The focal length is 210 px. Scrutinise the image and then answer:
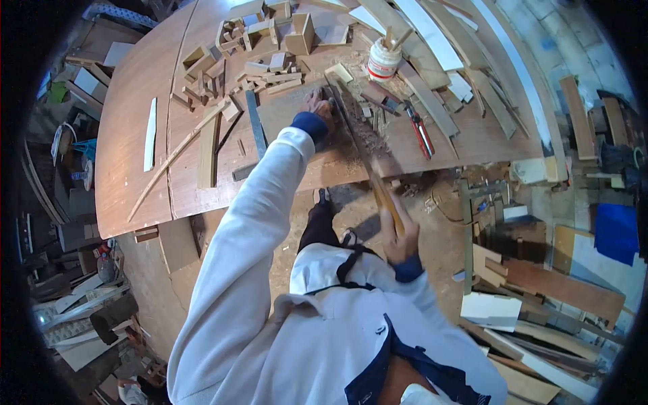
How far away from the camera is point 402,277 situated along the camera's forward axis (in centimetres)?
37.1

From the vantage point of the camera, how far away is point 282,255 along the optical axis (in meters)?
1.297

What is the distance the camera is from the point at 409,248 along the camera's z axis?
35.0 cm

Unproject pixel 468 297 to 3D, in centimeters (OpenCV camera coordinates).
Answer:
(105.5, 69.9, 128.6)

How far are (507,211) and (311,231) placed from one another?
152.5 centimetres

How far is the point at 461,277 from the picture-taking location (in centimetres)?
129.9

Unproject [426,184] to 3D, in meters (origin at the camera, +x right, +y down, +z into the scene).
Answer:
(0.593, -0.161, 1.256)

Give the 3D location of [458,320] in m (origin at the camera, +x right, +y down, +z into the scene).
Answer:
(1.049, 0.948, 1.356)

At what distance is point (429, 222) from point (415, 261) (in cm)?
109.7

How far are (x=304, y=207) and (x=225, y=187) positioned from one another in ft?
2.606

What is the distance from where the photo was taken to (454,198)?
127.1 cm

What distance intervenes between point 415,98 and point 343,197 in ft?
2.750

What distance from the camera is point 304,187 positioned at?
530 mm

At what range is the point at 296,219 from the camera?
1.300 m

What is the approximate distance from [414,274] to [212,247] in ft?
1.109

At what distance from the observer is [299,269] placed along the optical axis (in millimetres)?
494

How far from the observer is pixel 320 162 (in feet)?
1.703

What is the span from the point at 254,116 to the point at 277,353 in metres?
0.559
